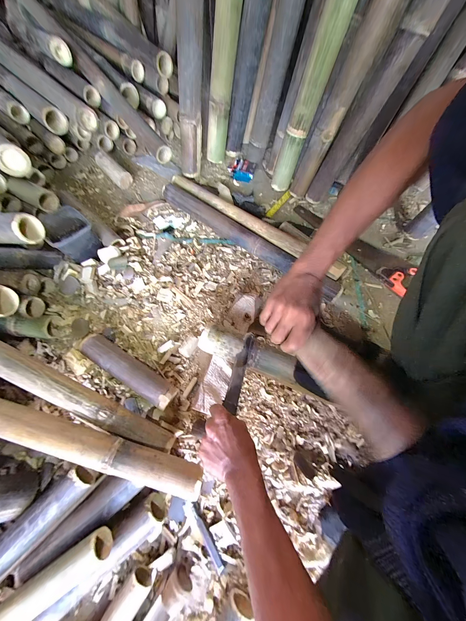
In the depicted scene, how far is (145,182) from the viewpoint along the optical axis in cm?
77.0

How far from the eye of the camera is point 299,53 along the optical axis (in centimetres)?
61.6

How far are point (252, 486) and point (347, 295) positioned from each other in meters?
0.557

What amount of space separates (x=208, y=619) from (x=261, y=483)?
1.227ft

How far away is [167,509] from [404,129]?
78.6cm

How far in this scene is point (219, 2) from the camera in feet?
1.876

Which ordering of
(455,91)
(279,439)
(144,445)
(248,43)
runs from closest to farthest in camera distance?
(455,91) < (144,445) < (279,439) < (248,43)

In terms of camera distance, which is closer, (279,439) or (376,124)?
(279,439)

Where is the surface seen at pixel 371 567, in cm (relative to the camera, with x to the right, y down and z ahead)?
(16.6, 30.9, 24.9)

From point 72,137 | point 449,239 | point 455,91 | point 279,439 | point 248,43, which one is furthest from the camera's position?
point 72,137

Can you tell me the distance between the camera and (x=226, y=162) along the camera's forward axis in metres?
0.824

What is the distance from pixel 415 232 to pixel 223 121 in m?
0.731

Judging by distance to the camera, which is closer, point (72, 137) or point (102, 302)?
point (102, 302)

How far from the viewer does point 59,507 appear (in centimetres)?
40.2

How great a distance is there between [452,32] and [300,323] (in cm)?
91.7

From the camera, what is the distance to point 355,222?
31.4cm

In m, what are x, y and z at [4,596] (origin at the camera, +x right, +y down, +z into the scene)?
(-0.436, 0.547, 0.396)

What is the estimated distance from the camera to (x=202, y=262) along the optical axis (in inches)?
25.55

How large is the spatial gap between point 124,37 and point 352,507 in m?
1.345

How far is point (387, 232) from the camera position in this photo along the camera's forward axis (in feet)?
2.382

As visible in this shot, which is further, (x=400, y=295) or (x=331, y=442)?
(x=400, y=295)

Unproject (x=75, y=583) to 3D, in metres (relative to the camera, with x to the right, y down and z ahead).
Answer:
(-0.271, 0.471, 0.356)

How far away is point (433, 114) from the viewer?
0.815 ft
